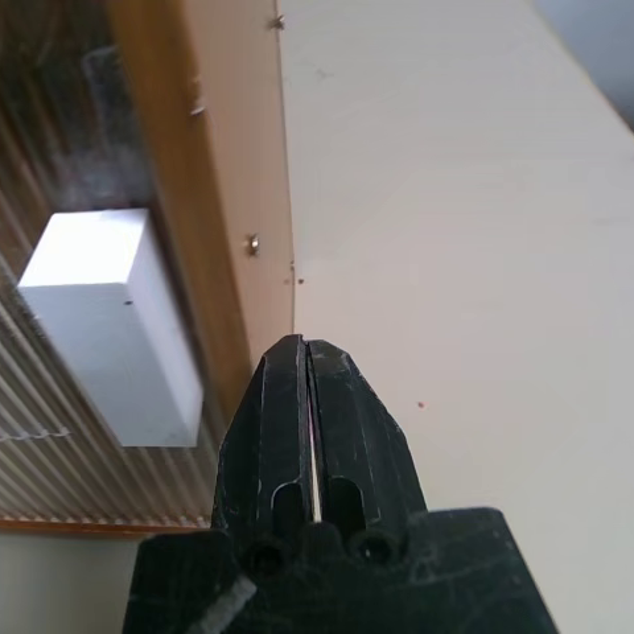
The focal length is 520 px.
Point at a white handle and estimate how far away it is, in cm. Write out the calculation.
Location: (114, 325)
Endpoints: (58, 351), (178, 313)
Size in the image = sqrt((178 - 58)^2 + (351 - 313)^2) = 126 px
Physical size: about 2.1 cm
Distance = focal length * physical size / size in the image = 520 * 2.1 / 126 = 8.7 cm
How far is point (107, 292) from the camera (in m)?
0.074
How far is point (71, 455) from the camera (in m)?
0.140
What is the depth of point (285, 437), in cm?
7.6
